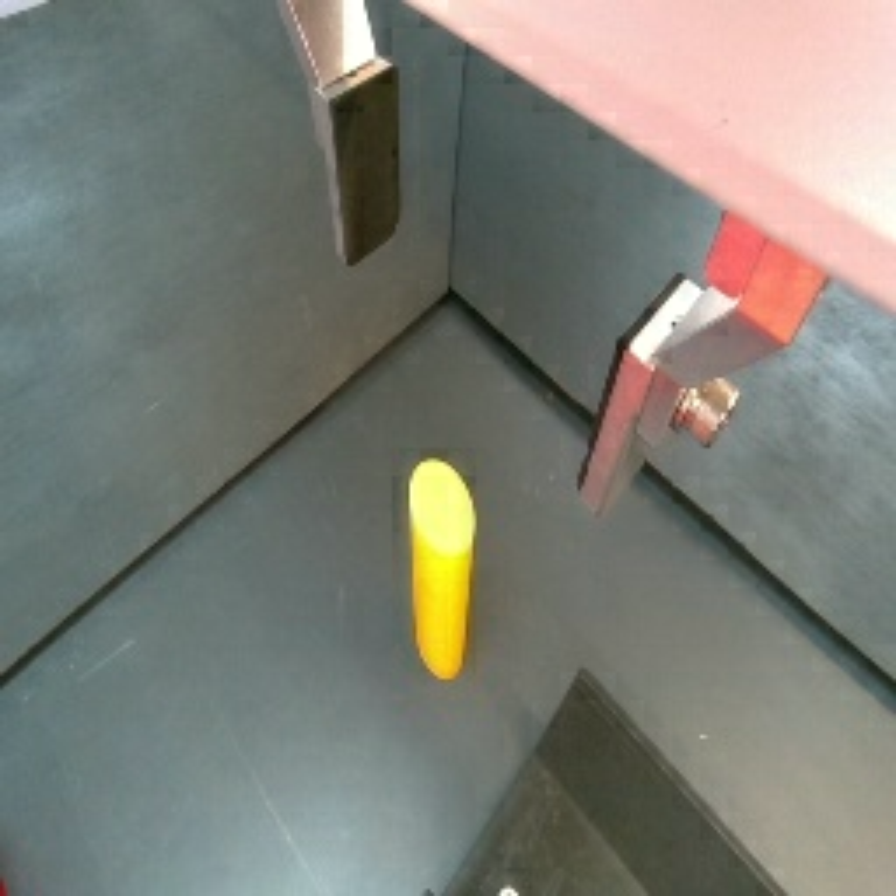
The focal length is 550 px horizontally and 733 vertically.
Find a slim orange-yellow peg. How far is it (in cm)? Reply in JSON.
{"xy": [442, 516], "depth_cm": 21.1}
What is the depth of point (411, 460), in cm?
34.8
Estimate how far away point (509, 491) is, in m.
0.337
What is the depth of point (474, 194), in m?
0.396
